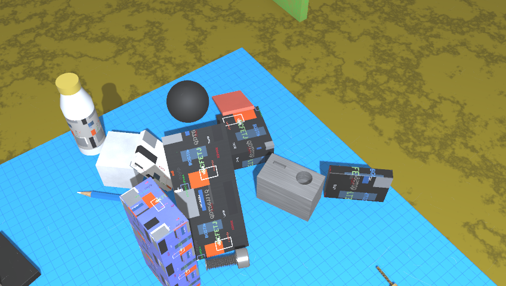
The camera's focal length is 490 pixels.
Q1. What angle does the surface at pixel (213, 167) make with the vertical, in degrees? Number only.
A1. 36

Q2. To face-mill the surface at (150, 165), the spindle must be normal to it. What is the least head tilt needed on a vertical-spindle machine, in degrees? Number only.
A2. 53

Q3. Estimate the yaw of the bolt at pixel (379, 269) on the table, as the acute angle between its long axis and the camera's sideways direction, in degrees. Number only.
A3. 57

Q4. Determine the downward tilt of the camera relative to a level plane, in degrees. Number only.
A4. 52

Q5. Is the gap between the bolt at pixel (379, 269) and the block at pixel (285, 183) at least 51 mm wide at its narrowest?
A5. yes

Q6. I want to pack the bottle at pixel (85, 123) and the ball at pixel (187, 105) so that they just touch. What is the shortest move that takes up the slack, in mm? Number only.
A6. 102

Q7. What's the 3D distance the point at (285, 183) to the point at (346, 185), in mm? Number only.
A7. 88

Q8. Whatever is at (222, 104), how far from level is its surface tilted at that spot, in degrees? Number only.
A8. 29

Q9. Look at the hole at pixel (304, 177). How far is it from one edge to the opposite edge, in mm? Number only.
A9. 22

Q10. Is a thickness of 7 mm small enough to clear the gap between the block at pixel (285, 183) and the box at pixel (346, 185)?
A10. no

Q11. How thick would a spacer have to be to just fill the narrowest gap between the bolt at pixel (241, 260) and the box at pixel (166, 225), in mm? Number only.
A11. 14

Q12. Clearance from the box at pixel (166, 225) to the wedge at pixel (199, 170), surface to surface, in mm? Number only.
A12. 8

